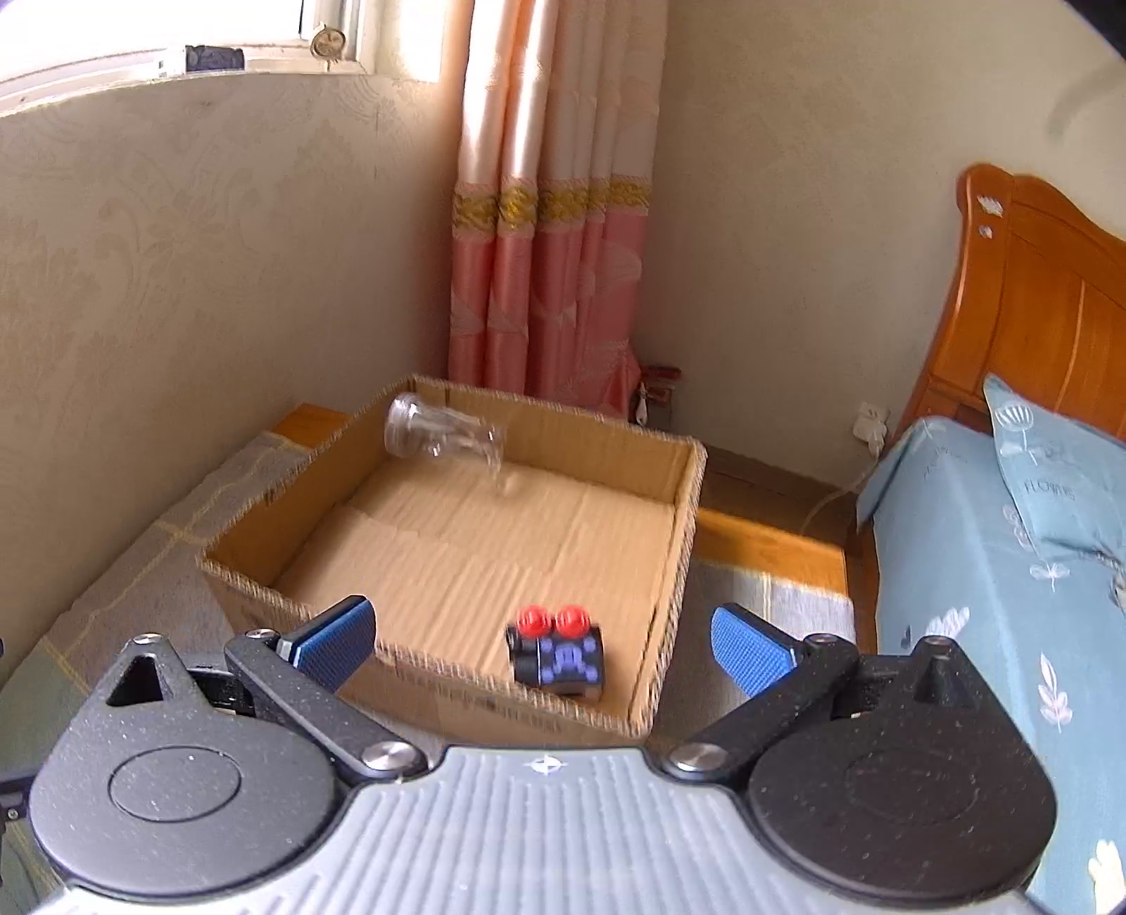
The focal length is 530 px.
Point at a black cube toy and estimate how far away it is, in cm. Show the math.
Position in the image: (557, 656)
Endpoints: (508, 651), (602, 653)
Size in the image = √((602 - 508)² + (653 - 651)²) = 94 px
Actual size ≈ 5.0 cm
Distance from the camera = focal length × actual size / size in the image = 530 × 5.0 / 94 = 28.2 cm
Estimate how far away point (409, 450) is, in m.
0.411
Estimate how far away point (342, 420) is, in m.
0.498
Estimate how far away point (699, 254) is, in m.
1.131
